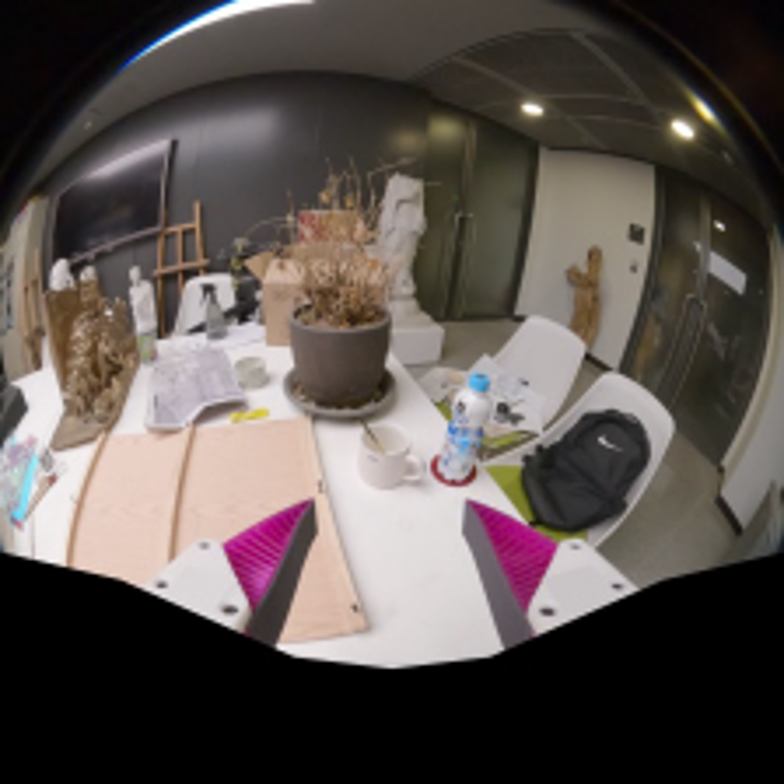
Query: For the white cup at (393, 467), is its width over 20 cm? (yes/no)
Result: no
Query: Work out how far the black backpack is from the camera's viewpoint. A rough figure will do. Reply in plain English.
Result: 77 cm or so.
